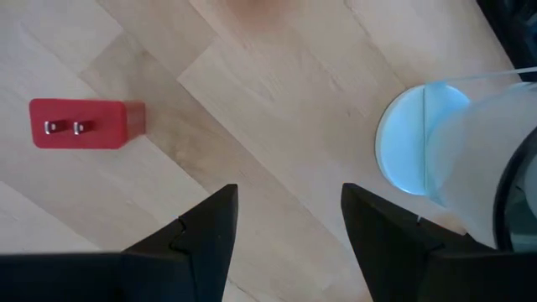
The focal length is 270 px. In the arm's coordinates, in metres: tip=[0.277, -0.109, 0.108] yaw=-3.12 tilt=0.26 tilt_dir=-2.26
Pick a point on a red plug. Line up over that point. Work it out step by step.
Red plug: pixel (75, 124)
Spot straight below the gripper: (255, 148)
Error right in the image ≈ -0.100 m
Error up in the image ≈ 0.025 m
Image right, in the arm's axes = (cos(yaw), sin(yaw)) = (cos(-3.12), sin(-3.12)) = (-1.000, -0.022)
Image up, in the arm's axes = (-sin(yaw), cos(yaw)) = (0.022, -1.000)
Move = error right · image right + error up · image up = -0.100 · (-1.000, -0.022) + 0.025 · (0.022, -1.000) = (0.101, -0.023) m
New position = tip + move = (0.277, -0.109) + (0.101, -0.023) = (0.378, -0.132) m
Distance to move = √(0.101² + (-0.023)²) = 0.104 m
Lined up to begin with (within 0.02 m)? 0.104 ≥ 0.02, so no
